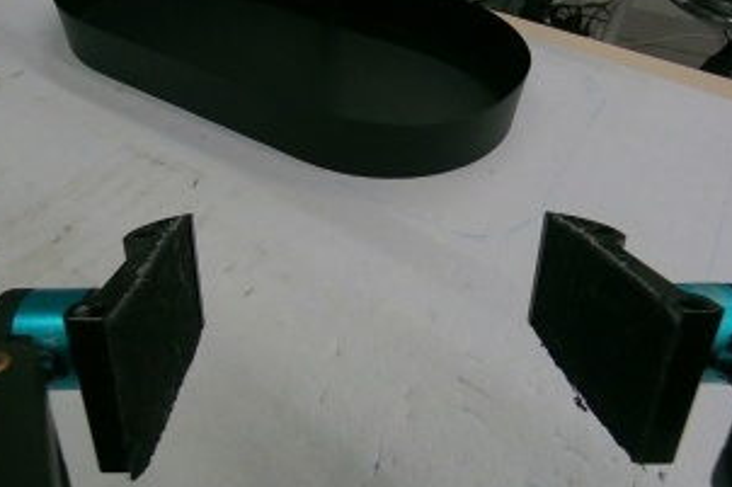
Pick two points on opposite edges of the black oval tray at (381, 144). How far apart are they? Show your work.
True size ≈ 22.3 cm
Edges: (119, 82), (524, 82)
Size in the image = 524 - 119 = 405 px
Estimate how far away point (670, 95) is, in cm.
30.6
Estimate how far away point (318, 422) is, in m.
0.17
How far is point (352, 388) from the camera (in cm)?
17.5
